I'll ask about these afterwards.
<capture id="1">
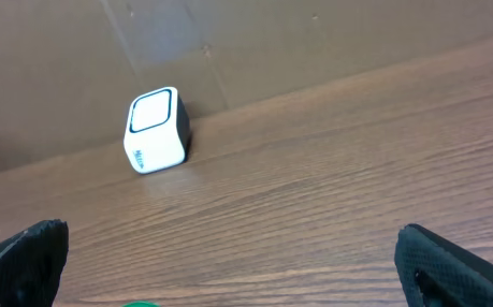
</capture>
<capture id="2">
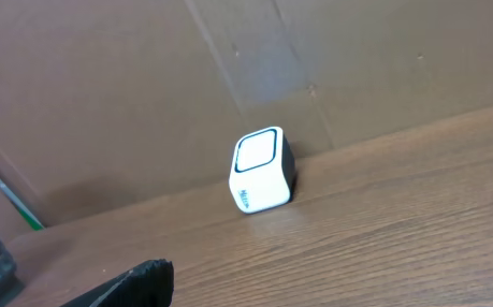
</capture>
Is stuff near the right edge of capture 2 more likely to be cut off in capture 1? No
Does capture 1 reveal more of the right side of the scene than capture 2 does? Yes
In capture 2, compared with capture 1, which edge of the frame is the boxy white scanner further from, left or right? Left
